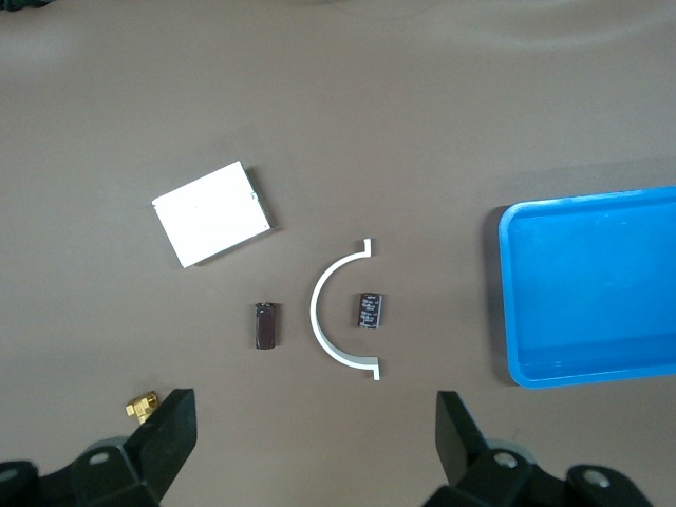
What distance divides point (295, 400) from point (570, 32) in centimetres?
65.8

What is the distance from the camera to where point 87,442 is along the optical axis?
0.60 metres

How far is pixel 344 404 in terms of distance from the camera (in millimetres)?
603

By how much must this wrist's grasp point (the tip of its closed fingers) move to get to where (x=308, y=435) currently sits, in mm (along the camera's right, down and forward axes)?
(-38, 202, 442)

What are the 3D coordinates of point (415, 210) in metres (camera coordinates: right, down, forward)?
(0.106, -0.067, 0.585)

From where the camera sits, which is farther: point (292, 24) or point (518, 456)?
point (292, 24)

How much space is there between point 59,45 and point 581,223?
778mm

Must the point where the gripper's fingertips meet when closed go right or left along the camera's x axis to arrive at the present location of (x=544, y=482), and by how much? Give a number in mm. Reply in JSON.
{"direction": "right", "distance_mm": 62}

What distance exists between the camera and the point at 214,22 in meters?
0.57

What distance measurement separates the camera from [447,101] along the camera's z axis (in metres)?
0.57

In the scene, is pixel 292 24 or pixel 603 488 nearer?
pixel 603 488

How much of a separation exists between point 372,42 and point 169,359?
1.767 ft

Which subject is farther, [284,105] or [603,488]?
[284,105]

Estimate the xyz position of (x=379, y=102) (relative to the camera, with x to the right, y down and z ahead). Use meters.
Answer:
(0.054, -0.218, 0.574)

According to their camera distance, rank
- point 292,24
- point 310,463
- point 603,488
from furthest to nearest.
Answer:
point 310,463 → point 292,24 → point 603,488

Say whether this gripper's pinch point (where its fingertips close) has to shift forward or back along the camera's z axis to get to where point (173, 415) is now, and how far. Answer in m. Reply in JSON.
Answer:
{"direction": "back", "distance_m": 0.032}

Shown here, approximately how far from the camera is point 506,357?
23.61 inches

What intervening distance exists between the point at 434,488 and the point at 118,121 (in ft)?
2.32

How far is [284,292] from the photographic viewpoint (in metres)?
0.59

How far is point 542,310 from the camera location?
1.945 feet

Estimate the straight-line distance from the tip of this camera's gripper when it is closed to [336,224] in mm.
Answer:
435

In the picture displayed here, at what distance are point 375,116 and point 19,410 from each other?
2.210 ft

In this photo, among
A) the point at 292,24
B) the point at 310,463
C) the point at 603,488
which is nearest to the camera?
the point at 603,488

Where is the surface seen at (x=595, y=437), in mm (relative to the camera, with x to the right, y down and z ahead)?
(382, 271, 611)

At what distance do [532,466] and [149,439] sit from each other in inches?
4.12

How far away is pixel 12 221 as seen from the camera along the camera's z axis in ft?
1.91

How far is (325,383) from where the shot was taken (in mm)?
601
